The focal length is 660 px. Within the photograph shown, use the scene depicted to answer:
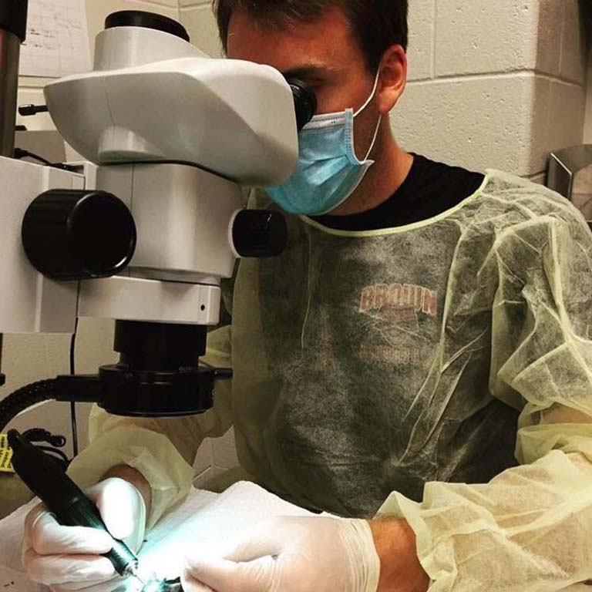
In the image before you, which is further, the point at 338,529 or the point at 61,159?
the point at 61,159

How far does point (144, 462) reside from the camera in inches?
37.2

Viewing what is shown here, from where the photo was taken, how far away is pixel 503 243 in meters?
0.99

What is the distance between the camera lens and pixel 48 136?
129 centimetres

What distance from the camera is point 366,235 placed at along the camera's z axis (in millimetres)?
1082

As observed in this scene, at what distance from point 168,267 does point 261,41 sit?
50 cm

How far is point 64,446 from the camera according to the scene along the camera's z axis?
142 cm

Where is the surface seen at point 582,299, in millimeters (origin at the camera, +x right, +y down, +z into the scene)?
(414, 5, 947)

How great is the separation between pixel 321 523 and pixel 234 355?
493mm

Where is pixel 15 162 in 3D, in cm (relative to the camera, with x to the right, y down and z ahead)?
(-22, -11, 52)

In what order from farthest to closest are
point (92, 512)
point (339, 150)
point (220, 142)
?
point (339, 150), point (92, 512), point (220, 142)

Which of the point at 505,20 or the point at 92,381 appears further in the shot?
the point at 505,20

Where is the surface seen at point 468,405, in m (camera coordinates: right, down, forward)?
(0.28, 0.17, 1.05)

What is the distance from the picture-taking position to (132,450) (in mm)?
963

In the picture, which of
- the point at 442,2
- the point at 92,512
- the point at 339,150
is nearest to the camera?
the point at 92,512

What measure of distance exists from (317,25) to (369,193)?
11.0 inches

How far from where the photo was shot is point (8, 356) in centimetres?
136

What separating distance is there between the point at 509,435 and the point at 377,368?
261 millimetres

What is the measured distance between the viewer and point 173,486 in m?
0.94

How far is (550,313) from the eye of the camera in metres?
0.92

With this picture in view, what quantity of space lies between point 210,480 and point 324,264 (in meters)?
0.54

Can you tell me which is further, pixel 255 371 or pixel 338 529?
pixel 255 371

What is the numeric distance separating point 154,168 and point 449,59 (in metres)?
0.98
